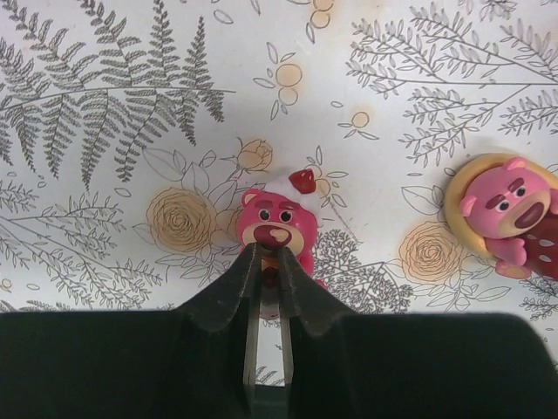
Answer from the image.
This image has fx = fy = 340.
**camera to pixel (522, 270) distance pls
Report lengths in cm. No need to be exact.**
17

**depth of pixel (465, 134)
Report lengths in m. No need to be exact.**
0.18

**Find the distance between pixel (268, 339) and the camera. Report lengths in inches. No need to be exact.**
9

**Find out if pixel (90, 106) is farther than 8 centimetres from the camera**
Yes.

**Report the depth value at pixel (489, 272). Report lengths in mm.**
202

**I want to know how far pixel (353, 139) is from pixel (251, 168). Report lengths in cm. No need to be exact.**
6

